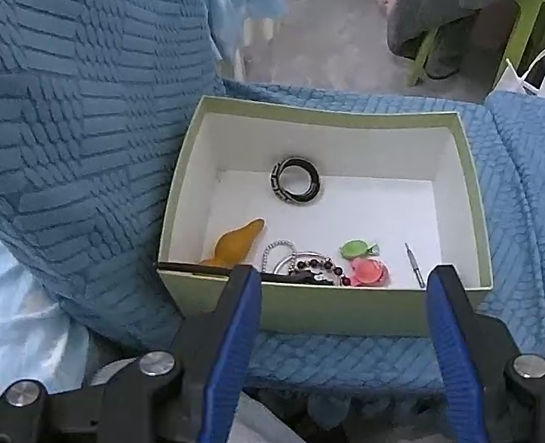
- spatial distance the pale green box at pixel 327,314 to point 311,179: 165 mm
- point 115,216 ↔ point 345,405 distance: 303 mm
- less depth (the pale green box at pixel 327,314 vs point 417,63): the pale green box at pixel 327,314
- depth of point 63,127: 237 mm
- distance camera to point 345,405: 449 mm
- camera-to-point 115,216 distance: 291 mm
